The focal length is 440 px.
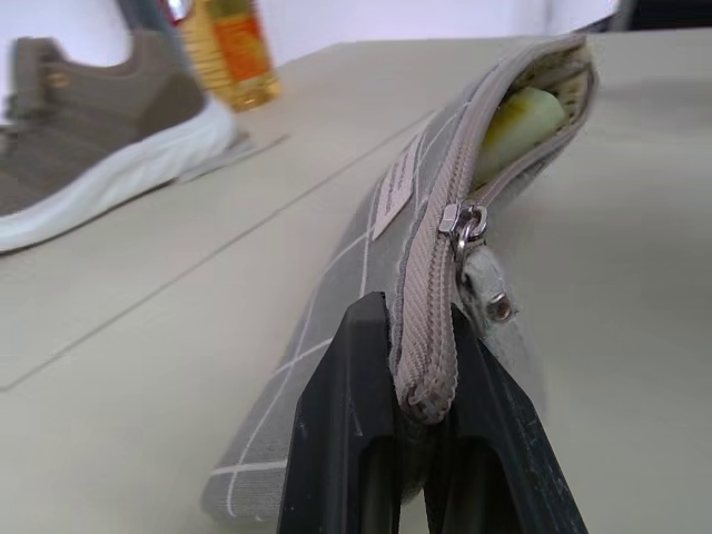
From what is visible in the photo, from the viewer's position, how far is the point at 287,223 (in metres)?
0.278

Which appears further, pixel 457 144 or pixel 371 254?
pixel 371 254

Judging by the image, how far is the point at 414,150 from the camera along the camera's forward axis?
0.452 ft

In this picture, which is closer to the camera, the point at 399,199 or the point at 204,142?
the point at 399,199

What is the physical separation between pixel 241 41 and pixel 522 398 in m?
0.535

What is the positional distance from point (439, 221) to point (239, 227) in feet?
0.742

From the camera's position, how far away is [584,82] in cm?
15.4

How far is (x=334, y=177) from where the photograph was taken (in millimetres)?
320

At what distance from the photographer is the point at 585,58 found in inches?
6.04

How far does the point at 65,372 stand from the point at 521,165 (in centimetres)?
21.3

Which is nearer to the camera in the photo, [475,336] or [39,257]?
[475,336]

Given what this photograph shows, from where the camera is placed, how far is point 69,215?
0.323m

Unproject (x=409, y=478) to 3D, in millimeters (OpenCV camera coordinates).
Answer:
(8, 32, 66)

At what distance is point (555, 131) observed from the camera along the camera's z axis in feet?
0.496

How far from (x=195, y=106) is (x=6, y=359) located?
0.796ft

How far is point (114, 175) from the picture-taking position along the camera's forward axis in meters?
0.338

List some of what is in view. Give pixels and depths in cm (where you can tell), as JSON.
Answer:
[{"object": "glossy yellow highlighter", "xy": [517, 120]}, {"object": "grid pouch", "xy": [367, 257], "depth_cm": 13.3}]

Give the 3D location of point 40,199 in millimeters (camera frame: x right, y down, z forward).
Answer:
(-227, -50, 312)
